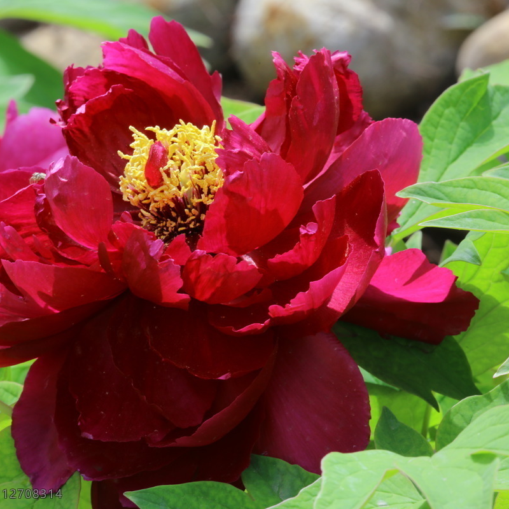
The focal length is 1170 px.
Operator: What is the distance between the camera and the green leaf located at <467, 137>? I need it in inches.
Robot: Around 17 in.
